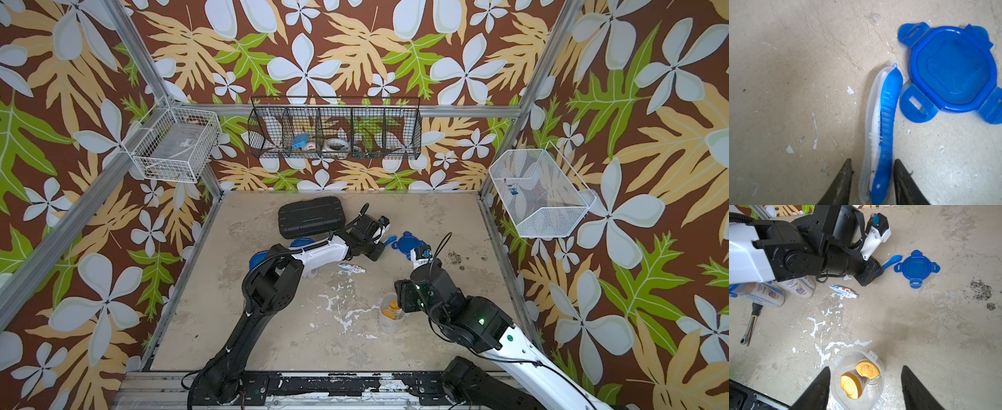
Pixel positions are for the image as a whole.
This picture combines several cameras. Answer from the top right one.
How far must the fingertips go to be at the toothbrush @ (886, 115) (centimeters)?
4.1 centimeters

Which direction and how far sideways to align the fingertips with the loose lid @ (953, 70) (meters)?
0.080 meters to the right

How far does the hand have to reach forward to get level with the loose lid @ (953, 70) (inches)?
2.1 inches

